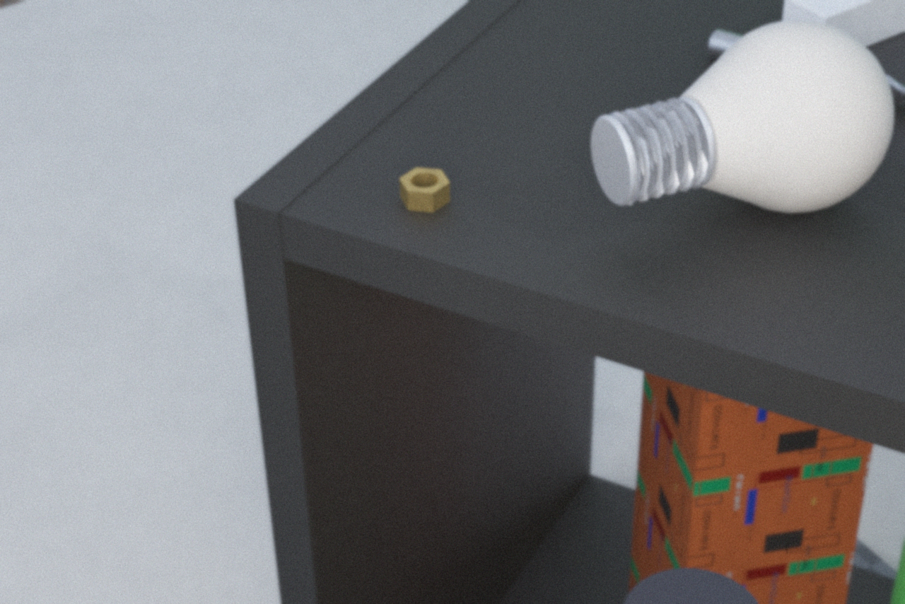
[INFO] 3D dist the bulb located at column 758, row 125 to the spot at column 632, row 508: 15 inches
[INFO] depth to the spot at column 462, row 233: 18 inches
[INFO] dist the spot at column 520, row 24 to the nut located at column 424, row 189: 5 inches
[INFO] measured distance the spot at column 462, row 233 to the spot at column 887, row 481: 17 inches
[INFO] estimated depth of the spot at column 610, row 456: 33 inches
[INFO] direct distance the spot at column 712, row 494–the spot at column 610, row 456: 9 inches
